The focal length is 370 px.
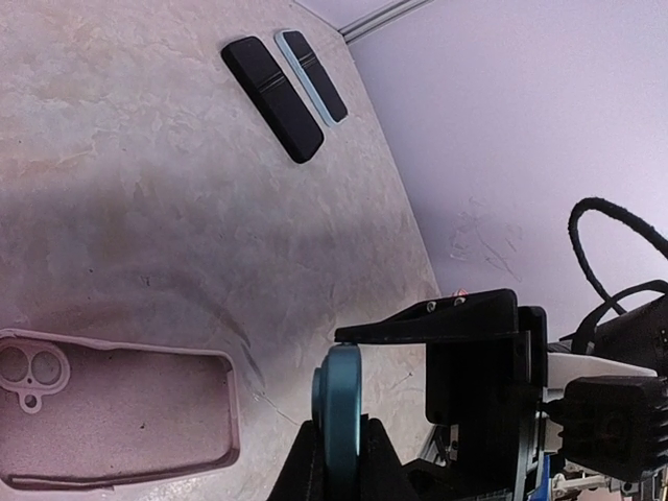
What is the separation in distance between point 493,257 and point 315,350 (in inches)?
19.95

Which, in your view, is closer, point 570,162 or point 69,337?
point 69,337

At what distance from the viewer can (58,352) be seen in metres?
0.140

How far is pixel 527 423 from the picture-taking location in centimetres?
14.2

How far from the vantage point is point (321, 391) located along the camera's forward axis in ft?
0.257

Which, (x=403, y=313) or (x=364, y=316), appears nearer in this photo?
(x=403, y=313)

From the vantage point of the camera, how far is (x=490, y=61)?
24.69 inches

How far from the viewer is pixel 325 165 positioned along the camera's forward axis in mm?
433

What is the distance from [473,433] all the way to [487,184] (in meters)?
0.604

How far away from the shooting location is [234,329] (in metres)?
0.246

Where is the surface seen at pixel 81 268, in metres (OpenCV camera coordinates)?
(-0.135, 0.009, 0.165)

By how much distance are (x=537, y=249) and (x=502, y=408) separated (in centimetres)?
59.1

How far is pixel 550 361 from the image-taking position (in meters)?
0.154

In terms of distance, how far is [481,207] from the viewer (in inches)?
27.12

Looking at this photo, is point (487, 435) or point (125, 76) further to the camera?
point (125, 76)

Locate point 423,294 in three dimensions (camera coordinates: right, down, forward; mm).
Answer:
(144, 72, 590)

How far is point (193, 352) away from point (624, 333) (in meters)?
0.260

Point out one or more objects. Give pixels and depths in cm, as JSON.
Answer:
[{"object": "black flat handset", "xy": [271, 89], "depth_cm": 35.7}, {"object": "pink soft phone case", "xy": [115, 418], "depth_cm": 15.4}, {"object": "beige marbled tabletop", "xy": [157, 188], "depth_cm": 22.3}]
